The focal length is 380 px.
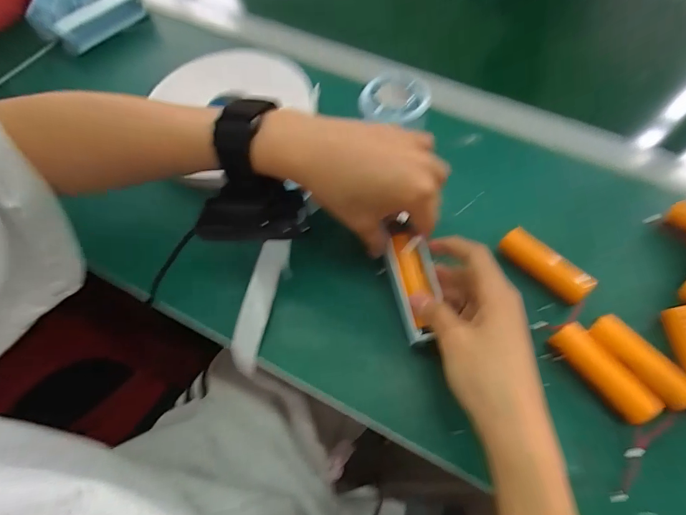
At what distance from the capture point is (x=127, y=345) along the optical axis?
863 mm

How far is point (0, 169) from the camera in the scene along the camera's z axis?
235mm

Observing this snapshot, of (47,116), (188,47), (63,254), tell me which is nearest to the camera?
(47,116)

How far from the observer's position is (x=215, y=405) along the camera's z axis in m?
0.433

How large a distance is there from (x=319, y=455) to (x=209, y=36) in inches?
19.92

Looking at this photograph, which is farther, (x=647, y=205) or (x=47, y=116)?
(x=647, y=205)

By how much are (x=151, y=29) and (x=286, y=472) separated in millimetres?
528

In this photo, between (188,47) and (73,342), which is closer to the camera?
(188,47)

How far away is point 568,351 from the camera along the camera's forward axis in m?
0.256

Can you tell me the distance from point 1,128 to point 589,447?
1.336 ft

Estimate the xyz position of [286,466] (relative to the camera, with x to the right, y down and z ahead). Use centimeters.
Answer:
(-5.2, 20.1, 38.5)

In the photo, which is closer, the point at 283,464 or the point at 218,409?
the point at 283,464

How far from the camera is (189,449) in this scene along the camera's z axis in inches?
15.55

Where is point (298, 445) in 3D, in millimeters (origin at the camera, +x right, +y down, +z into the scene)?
(-44, 194, 412)

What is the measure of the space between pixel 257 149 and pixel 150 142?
75 millimetres

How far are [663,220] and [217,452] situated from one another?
461mm

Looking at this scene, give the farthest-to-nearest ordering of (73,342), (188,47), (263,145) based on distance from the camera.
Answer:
1. (73,342)
2. (188,47)
3. (263,145)

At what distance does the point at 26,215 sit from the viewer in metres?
0.253

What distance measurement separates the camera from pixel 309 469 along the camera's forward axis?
0.408 meters

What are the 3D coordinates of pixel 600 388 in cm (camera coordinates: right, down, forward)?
(17.4, 8.8, 24.5)

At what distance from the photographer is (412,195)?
0.229 m

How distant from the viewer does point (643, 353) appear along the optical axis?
245 mm
